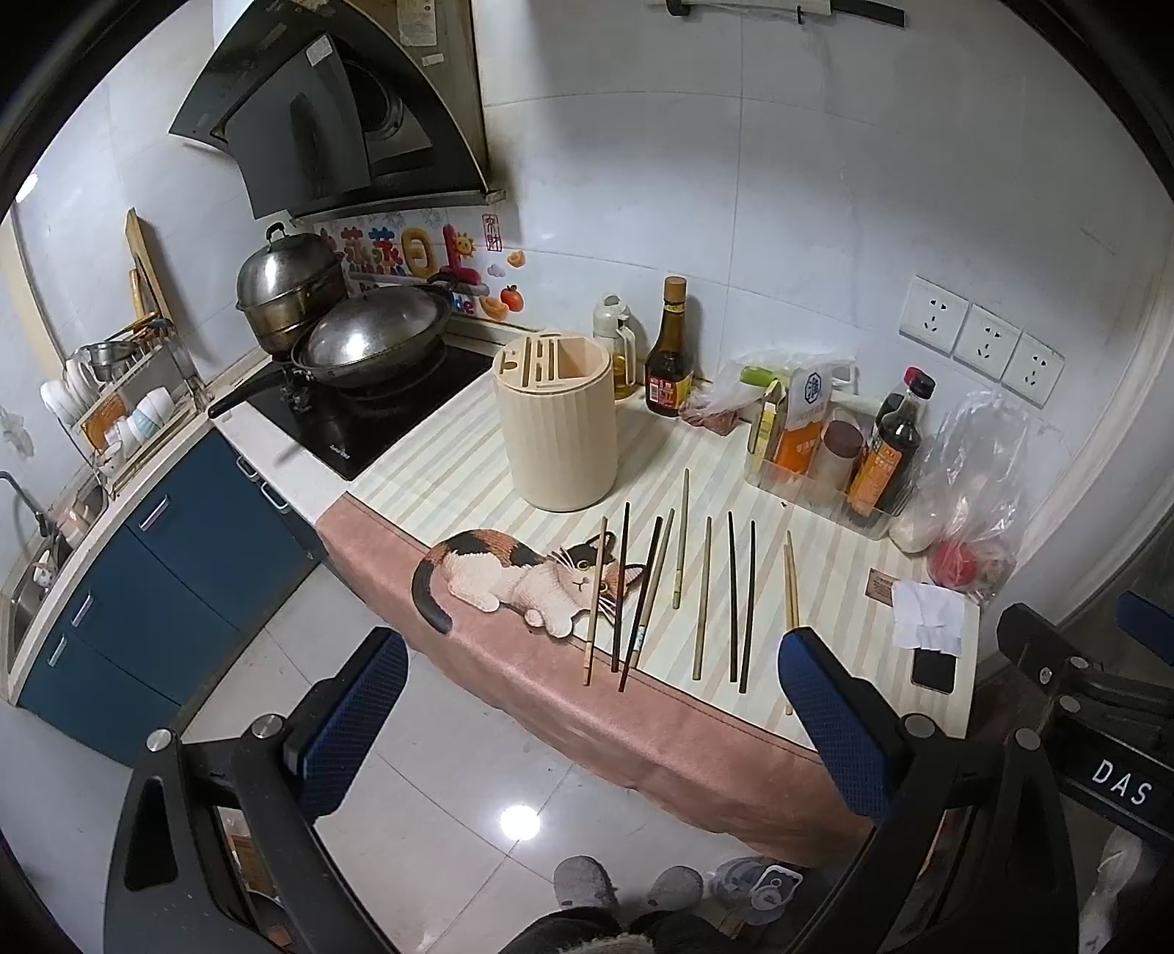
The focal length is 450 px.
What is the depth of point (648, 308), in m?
0.714
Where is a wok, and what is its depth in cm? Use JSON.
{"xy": [376, 341], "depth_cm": 71.1}
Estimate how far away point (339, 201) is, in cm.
76.5
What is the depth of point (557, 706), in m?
0.458
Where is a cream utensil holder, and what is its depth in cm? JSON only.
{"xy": [555, 425], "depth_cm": 51.1}
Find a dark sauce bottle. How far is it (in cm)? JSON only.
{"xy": [668, 353], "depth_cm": 68.2}
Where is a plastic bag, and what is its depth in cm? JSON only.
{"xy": [960, 492], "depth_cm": 44.6}
